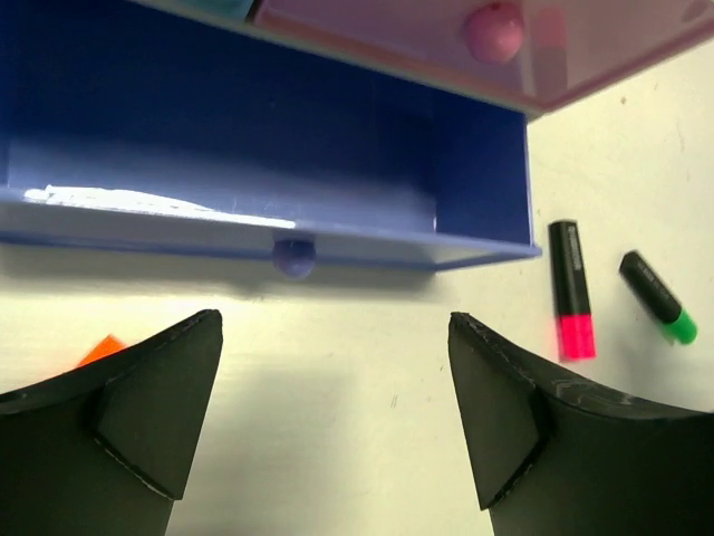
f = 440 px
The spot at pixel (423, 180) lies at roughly 27.6cm from the camera.
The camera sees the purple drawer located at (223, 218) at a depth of 14.2cm.
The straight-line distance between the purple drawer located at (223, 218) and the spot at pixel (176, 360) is 5.0cm.
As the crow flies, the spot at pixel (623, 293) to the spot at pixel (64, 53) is 42.6cm.
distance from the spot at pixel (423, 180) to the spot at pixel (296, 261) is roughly 12.6cm
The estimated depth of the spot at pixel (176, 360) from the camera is 11.3cm.
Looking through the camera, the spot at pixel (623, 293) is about 37.9cm away.
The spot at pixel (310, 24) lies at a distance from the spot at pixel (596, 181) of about 32.7cm.
